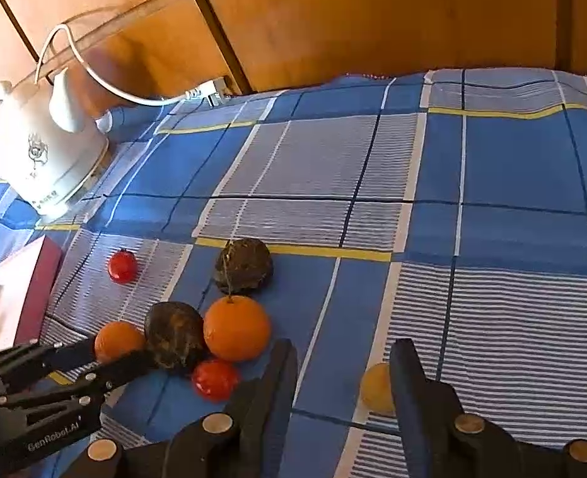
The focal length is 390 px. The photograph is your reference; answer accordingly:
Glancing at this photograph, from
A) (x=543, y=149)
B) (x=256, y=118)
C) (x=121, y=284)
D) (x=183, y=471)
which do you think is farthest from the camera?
(x=256, y=118)

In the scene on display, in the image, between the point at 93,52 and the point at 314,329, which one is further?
the point at 93,52

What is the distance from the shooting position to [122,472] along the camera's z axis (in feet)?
0.20

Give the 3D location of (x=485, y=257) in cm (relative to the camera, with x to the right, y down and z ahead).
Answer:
(11.9, 1.1, 22.0)

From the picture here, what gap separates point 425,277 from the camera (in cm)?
22.9

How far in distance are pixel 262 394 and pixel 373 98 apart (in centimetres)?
33.3

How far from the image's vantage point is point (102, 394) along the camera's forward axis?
20.2cm

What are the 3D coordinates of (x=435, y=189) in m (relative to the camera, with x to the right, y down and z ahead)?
(0.102, -0.036, 0.266)

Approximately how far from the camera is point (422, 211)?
0.848 ft

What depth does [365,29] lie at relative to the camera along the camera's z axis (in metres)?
0.37

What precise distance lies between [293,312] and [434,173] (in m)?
0.15

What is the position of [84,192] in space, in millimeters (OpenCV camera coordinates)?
(-283, -62, 466)

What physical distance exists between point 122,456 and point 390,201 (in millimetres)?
247

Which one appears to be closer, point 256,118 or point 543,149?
point 543,149

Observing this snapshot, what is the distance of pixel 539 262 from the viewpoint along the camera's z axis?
0.20 metres

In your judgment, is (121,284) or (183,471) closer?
(183,471)

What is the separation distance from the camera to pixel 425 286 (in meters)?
0.23

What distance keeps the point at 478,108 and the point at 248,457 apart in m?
0.33

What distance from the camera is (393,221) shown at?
26.3 cm

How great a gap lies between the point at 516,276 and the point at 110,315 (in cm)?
31.3

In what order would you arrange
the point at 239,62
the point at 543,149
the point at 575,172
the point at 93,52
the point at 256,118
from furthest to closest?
the point at 93,52 → the point at 239,62 → the point at 256,118 → the point at 543,149 → the point at 575,172

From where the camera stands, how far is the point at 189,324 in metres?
0.24

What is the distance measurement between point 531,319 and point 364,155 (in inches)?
7.42
